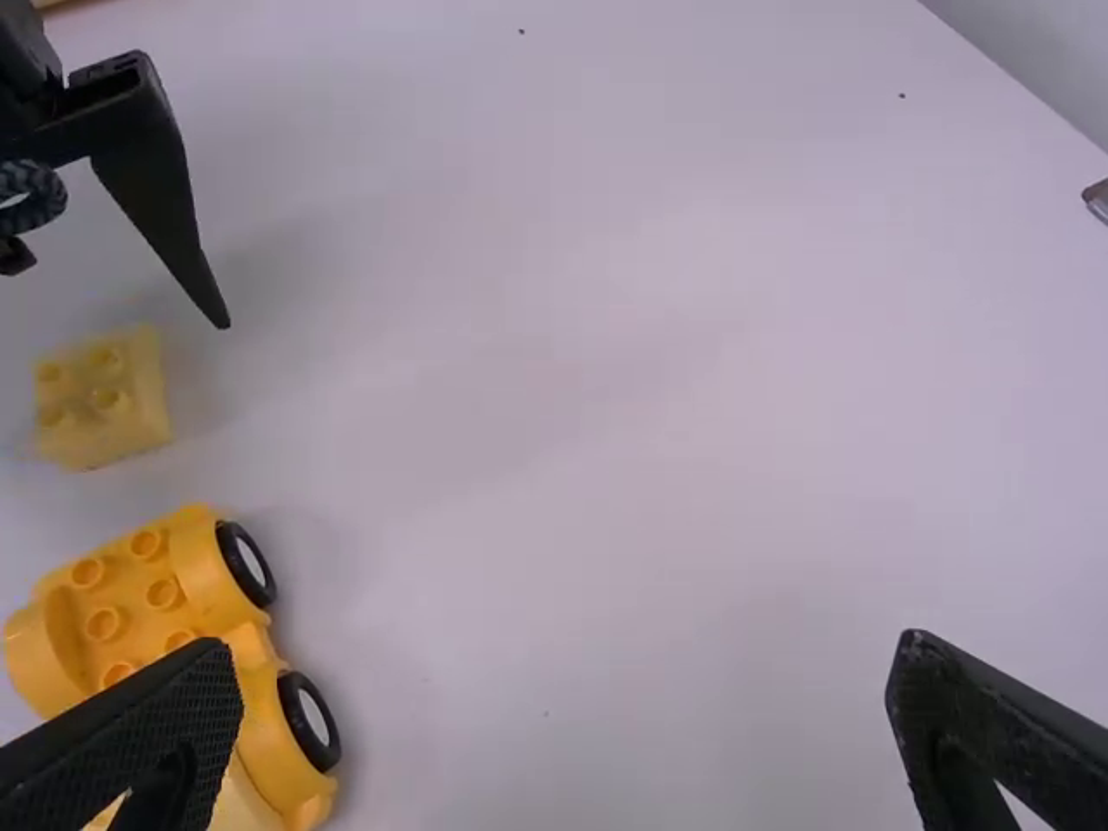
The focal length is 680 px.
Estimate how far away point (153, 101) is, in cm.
16.2
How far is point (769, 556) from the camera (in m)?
0.208
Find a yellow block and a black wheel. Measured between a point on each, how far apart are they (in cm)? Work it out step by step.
Yellow block: at (97, 388), depth ≈ 21.2 cm
Black wheel: at (309, 717), depth ≈ 17.4 cm
Offset across the image ≈ 11.9 cm
Depth offset = 21.2 − 17.4 = 3.8 cm
Total distance = √(offset across the image² + depth offset²) = √(11.9² + 3.8²) = 12.5 cm
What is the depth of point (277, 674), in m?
0.174
